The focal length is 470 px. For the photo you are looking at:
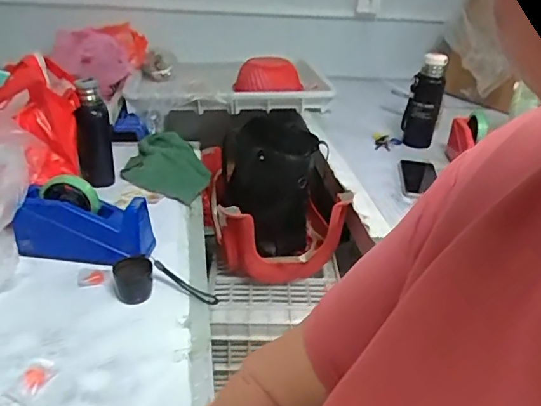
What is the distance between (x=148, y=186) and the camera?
0.972 metres

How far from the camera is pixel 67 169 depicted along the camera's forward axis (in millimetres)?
890

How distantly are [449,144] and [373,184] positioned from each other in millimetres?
243

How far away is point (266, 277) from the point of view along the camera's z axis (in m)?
0.922

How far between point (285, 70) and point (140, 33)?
514 millimetres

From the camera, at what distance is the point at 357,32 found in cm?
165.4

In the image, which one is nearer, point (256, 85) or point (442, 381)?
point (442, 381)

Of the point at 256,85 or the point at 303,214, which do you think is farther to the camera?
the point at 256,85

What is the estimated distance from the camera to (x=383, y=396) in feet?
0.704

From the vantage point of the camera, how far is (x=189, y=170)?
3.411 feet

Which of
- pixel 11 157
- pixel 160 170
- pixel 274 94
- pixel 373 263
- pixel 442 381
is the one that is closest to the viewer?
pixel 442 381

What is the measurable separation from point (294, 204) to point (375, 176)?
21.0 cm

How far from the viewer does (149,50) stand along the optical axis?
1.618 meters

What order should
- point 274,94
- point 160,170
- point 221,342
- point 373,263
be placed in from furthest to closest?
point 274,94, point 160,170, point 221,342, point 373,263

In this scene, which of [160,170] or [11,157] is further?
[160,170]

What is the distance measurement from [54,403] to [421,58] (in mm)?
1606

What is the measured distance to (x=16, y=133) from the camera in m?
0.756

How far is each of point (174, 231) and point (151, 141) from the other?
1.000 ft

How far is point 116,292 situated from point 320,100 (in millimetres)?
894

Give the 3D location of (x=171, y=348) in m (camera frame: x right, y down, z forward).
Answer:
(-0.126, 0.185, 0.594)

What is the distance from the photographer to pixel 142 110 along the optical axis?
1.299 metres

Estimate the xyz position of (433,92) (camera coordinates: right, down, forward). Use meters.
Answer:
(0.398, -0.271, 1.146)

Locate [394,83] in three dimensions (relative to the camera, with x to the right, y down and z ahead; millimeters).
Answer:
(449, -435, 1704)
